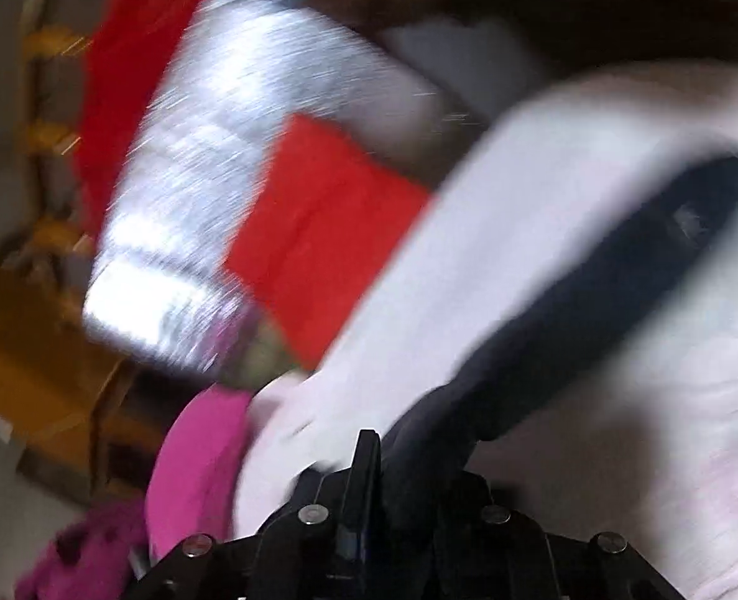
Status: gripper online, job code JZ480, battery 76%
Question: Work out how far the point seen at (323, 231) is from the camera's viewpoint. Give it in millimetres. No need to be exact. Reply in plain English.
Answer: It's about 678 mm away.

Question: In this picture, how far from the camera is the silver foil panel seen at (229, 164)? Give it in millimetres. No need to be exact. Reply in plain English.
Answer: Depth: 754 mm.

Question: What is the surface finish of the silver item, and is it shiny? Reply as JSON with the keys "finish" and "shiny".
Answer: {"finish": "metallic, foil-like", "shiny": true}

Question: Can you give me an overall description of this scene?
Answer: A black gripper is at the bottom of a blurry indoor view, with a long dark piece of material rising from it across something large and whitish. Behind that are a shiny silver sheet, bright red pieces and some pink and magenta items. Brown, wooden-looking furniture shows at the left.

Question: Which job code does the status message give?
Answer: Job code JZ480

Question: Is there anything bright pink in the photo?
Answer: Yes, there is a bright pink item at the lower left.

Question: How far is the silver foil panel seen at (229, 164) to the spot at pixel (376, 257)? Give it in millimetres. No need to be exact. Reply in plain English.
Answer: About 408 mm apart.

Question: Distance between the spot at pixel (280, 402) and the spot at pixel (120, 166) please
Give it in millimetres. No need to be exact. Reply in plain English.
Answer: My estimate is 655 mm.

